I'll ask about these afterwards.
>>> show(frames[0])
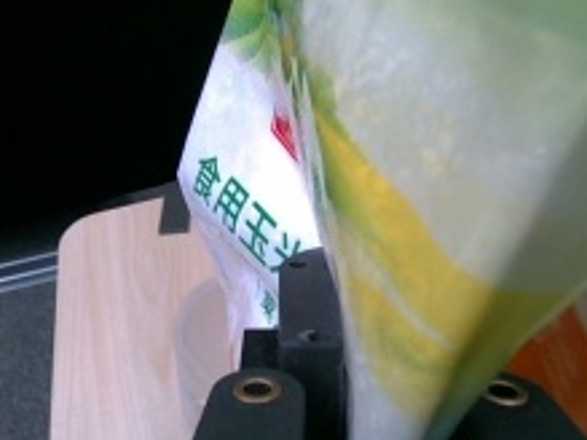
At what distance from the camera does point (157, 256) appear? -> 39.1 centimeters
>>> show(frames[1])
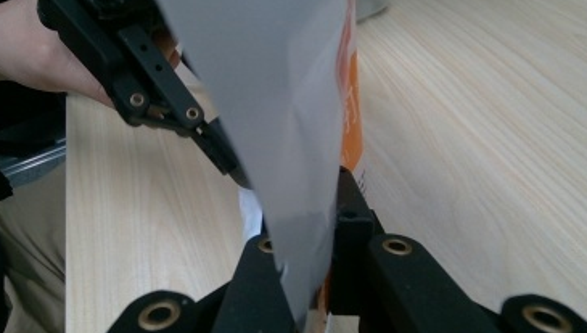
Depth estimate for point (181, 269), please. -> 21.5 centimeters
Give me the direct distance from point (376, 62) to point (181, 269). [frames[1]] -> 22.6 centimeters
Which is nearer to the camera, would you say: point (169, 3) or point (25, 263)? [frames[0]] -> point (169, 3)
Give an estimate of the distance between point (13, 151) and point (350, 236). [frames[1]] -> 146.8 centimeters
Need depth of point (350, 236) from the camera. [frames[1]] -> 7.6 centimeters
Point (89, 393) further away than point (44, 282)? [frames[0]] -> no
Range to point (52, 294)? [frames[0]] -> 118.0 centimeters
